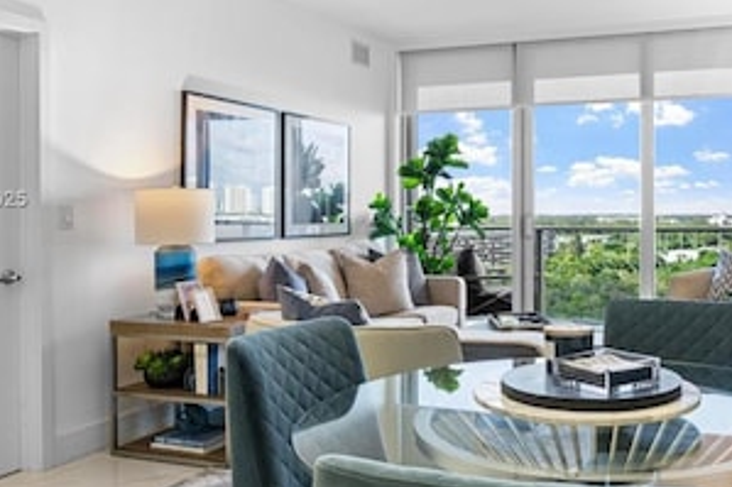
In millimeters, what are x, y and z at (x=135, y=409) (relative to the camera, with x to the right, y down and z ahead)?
(-1185, 874, 4648)

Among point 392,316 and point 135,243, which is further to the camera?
point 392,316

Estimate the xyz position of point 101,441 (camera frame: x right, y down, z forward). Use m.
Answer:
(-1.30, 0.99, 4.47)

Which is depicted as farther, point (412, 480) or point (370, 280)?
point (370, 280)

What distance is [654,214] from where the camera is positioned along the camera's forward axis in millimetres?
6321

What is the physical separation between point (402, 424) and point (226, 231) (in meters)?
3.56

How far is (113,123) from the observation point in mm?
4472

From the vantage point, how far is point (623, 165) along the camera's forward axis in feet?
21.2

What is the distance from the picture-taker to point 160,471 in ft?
13.5

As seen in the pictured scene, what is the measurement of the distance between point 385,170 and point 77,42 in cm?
339

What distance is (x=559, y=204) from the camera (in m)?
6.72

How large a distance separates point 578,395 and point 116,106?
3.40 metres

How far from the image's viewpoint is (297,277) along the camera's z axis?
494 cm

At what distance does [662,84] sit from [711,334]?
13.6 ft

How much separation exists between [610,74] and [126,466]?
4.52m

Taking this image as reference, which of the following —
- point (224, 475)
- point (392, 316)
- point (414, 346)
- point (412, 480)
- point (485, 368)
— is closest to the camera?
point (412, 480)

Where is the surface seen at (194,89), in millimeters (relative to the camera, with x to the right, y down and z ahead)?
(-979, -911, 4987)

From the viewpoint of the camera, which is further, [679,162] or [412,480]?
[679,162]

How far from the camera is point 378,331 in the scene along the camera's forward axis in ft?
10.6

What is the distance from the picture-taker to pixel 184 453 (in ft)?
14.0

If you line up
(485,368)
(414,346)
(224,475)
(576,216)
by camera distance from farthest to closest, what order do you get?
1. (576,216)
2. (224,475)
3. (414,346)
4. (485,368)

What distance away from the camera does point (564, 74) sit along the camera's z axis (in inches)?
259

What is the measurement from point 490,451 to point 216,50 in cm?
410
